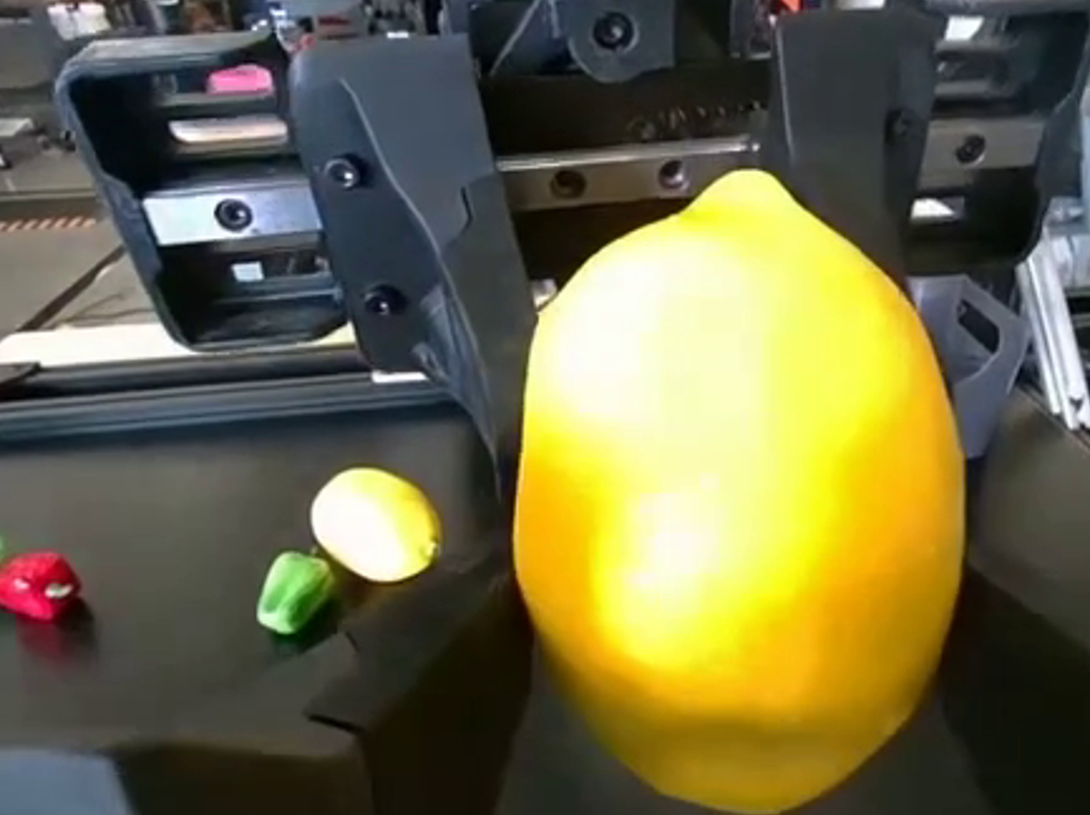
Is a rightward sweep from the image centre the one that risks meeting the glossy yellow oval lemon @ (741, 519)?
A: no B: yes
B: yes
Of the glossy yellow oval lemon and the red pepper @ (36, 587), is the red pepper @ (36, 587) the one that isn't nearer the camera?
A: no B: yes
B: yes
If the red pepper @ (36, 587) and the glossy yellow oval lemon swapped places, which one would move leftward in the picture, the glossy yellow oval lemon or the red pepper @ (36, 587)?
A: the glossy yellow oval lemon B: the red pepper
A: the glossy yellow oval lemon
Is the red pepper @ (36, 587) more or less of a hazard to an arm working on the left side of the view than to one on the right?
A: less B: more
B: more
